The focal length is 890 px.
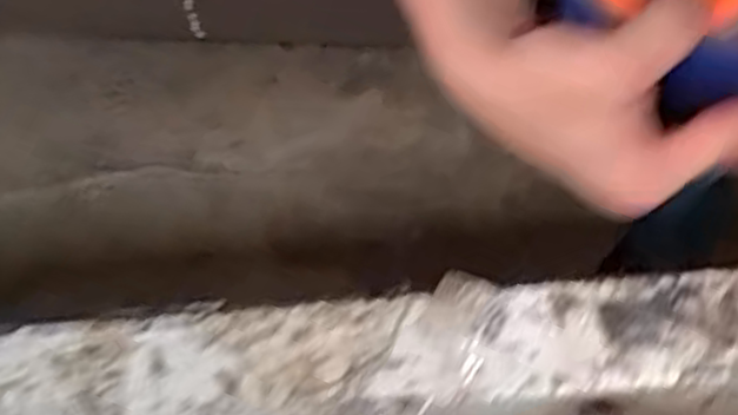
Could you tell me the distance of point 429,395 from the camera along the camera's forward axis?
1.212 ft

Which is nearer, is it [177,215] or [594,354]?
[594,354]

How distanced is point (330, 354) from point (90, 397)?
0.307 feet

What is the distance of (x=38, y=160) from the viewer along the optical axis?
141.0cm

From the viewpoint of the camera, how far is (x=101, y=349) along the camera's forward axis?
1.284 feet

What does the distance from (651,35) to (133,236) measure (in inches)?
42.87

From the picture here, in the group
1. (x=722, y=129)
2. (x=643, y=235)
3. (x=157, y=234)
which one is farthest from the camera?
(x=157, y=234)

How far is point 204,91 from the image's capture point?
1423mm

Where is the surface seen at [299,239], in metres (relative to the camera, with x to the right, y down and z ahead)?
(-0.092, 0.042, 1.304)

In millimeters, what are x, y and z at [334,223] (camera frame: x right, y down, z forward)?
(-44, 20, 1309)

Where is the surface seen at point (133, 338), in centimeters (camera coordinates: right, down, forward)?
(-9.3, 5.1, 39.2)

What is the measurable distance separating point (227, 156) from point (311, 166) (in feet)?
0.422

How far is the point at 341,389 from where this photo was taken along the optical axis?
37.2cm

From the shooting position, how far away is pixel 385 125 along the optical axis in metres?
1.400

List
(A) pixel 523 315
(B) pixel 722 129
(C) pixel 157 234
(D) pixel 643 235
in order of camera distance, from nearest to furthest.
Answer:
1. (B) pixel 722 129
2. (A) pixel 523 315
3. (D) pixel 643 235
4. (C) pixel 157 234

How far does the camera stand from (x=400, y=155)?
1366mm

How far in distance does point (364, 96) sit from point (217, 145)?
234 mm

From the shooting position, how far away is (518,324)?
1.232 ft

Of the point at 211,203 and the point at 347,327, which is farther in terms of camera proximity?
the point at 211,203

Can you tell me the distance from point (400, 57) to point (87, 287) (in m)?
0.565

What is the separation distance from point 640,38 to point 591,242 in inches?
35.10

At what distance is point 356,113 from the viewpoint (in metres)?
1.402

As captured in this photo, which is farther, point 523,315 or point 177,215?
point 177,215
